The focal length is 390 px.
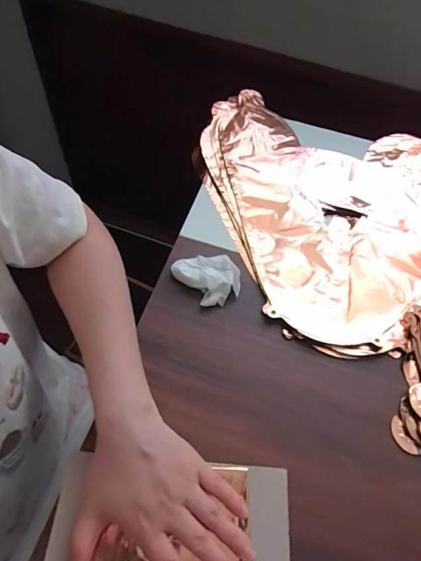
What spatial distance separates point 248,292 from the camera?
0.45 meters

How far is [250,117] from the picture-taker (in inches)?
23.66

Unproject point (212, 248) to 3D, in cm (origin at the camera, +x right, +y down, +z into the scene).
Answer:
(0.3, -3.9, 47.7)

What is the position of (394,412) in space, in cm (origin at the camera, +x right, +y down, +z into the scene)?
(18.4, 13.1, 39.0)

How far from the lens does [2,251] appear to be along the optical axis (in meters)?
0.31

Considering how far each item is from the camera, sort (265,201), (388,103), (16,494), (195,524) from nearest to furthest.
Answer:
1. (195,524)
2. (16,494)
3. (265,201)
4. (388,103)

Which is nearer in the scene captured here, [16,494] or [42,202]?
[42,202]

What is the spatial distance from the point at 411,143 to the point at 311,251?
0.29m

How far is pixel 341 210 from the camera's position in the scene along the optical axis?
52.0 cm

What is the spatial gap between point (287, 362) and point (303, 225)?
0.606ft

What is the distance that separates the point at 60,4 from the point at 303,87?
56.6 centimetres

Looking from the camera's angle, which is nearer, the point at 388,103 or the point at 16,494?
the point at 16,494

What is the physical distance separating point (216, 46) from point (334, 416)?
753 millimetres

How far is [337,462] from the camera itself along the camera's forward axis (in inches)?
14.26

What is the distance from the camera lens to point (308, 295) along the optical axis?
17.50 inches

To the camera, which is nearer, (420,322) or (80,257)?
(80,257)

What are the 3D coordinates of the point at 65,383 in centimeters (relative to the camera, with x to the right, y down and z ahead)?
(-19.2, 13.7, 51.9)

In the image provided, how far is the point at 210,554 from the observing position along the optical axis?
0.990 feet

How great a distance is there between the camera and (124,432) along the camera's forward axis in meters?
0.32

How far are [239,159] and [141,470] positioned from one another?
410mm

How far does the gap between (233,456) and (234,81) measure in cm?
77.6

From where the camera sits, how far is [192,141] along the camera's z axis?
1071 mm

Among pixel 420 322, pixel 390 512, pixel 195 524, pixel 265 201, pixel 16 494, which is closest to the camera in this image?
pixel 195 524
